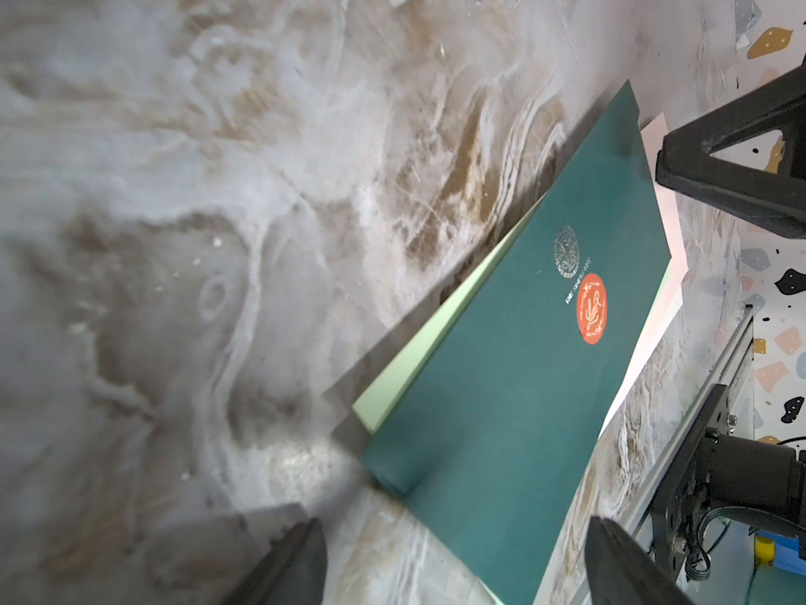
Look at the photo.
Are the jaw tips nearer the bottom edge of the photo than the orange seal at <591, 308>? yes
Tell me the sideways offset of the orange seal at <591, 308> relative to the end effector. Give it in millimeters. 64 to the right
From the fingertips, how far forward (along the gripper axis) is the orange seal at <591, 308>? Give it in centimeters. 10.4
